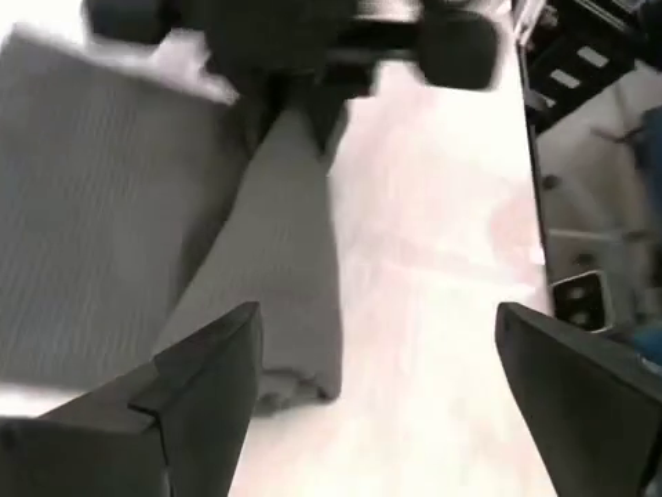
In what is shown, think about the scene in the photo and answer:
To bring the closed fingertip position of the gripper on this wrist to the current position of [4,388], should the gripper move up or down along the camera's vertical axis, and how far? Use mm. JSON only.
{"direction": "down", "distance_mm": 37}

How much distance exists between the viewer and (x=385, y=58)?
0.681 ft

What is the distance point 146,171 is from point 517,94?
0.36m

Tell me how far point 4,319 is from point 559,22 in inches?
27.55

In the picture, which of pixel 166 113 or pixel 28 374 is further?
pixel 166 113

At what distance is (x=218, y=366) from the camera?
0.08 m

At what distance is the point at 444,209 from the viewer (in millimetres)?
330

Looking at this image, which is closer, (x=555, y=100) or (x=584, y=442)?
(x=584, y=442)

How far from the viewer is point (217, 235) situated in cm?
25.0

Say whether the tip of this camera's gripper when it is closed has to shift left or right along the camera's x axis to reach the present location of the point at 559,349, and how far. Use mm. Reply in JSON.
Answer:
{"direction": "right", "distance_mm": 29}

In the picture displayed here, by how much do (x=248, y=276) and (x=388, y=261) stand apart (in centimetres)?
10.2

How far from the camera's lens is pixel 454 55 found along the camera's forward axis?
19.2 cm

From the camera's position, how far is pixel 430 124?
0.37 m

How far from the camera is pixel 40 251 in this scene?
0.21 metres

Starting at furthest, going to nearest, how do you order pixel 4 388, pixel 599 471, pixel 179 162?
pixel 179 162 → pixel 4 388 → pixel 599 471

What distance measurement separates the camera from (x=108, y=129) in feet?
0.82

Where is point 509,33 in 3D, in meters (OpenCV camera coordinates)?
(0.195, -0.234, 0.482)

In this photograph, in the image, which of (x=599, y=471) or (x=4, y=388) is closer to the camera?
(x=599, y=471)

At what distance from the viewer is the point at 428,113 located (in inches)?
14.65

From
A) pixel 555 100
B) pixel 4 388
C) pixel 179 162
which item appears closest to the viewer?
pixel 4 388

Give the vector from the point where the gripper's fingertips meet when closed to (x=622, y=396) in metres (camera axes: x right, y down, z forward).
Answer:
(0.031, 0.002, -0.044)

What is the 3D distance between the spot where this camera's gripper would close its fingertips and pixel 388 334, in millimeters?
160

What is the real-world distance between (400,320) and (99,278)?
16.6cm

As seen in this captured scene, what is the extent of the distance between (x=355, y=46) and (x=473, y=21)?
0.05 meters

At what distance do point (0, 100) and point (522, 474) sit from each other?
0.35 metres

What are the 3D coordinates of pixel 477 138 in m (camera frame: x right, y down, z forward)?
(0.127, -0.095, 0.383)

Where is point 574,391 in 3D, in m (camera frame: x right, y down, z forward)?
(0.042, 0.025, 0.076)
